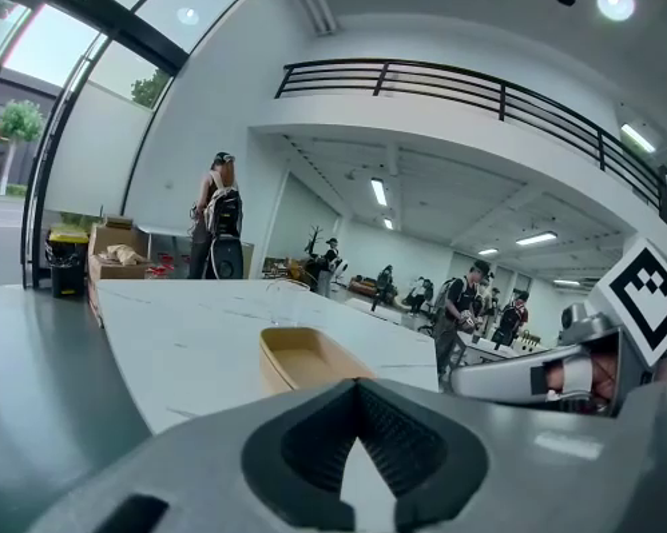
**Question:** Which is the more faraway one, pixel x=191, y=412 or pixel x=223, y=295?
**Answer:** Pixel x=223, y=295

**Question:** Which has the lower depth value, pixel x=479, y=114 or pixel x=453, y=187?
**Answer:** Pixel x=479, y=114

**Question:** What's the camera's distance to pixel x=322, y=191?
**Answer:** About 4.66 m

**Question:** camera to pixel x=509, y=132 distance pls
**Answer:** About 1.44 m

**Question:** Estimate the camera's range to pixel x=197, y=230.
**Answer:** About 1.62 m

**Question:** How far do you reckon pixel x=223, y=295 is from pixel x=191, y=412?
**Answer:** About 0.39 m

